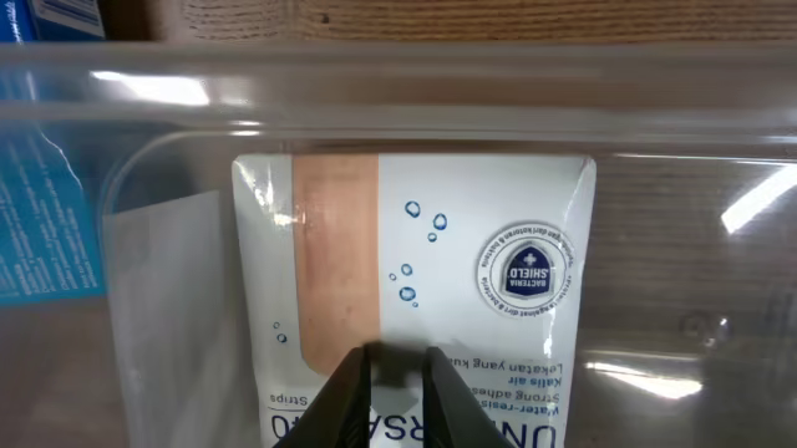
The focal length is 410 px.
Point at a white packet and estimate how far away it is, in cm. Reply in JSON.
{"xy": [427, 244], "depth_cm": 9.3}
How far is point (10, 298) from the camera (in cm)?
11.7
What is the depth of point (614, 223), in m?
0.13
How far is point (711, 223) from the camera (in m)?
0.12
